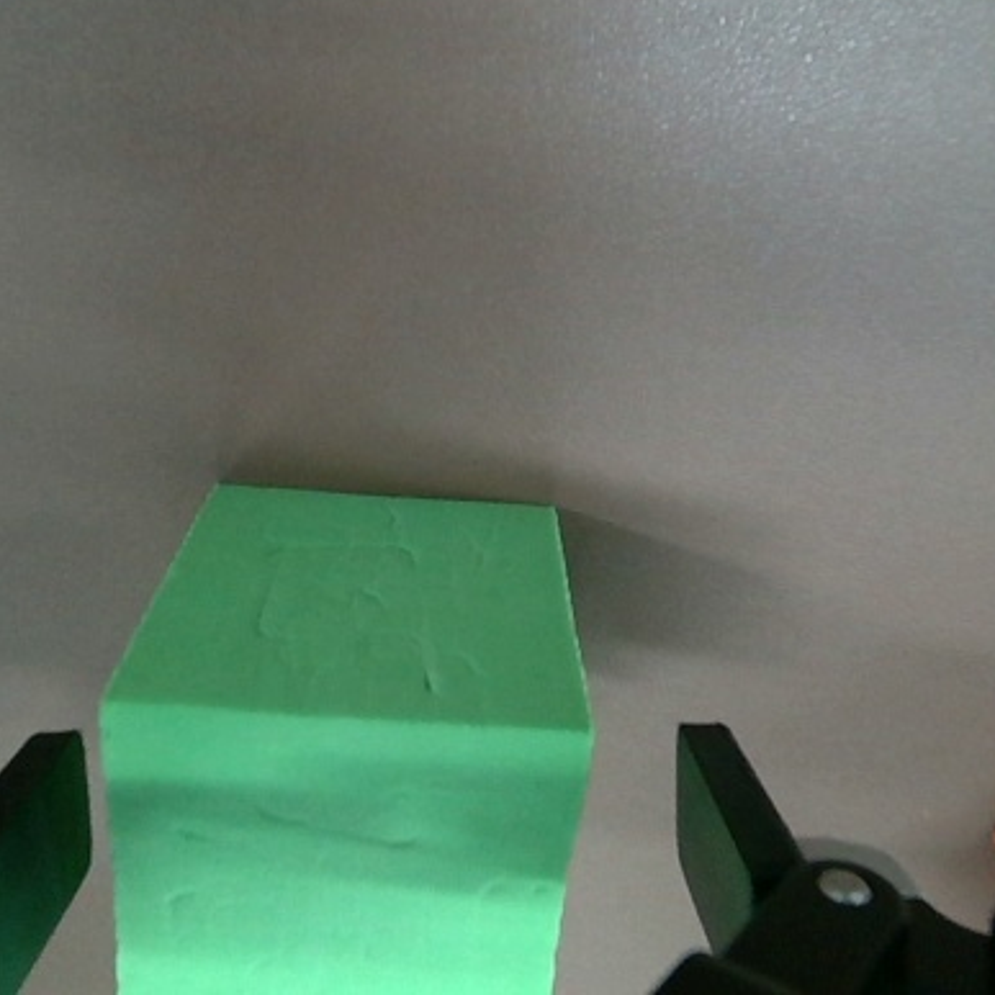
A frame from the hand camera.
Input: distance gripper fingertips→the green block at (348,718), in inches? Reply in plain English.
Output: The green block at (348,718) is located 1.8in from the end effector's fingertips.
